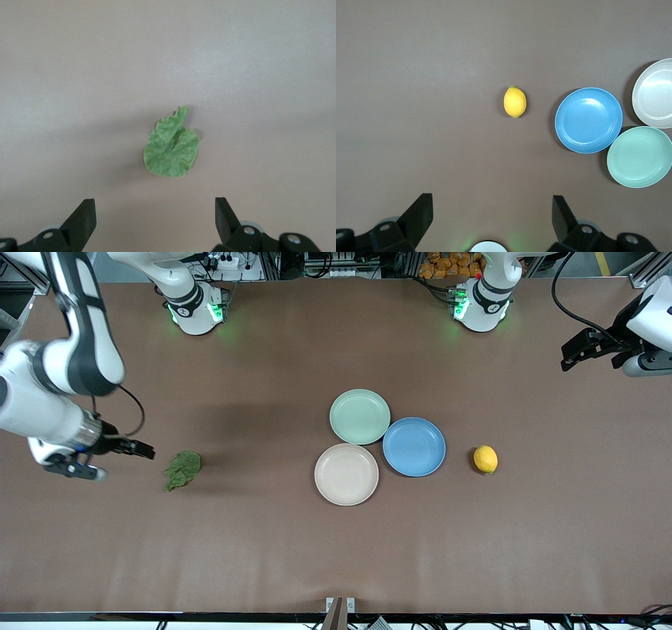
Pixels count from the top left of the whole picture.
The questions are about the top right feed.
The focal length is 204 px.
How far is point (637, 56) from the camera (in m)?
0.58
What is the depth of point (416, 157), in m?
0.67
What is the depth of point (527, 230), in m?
0.69
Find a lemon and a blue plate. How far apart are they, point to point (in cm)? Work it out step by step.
Lemon: at (515, 102), depth: about 56.4 cm
Blue plate: at (588, 120), depth: about 61.4 cm
Offset across the image: about 22.8 cm
Depth offset = 61.4 - 56.4 = 5.0 cm
Distance = sqrt(offset across the image^2 + depth offset^2) = sqrt(22.8^2 + 5.0^2) = 23.3 cm
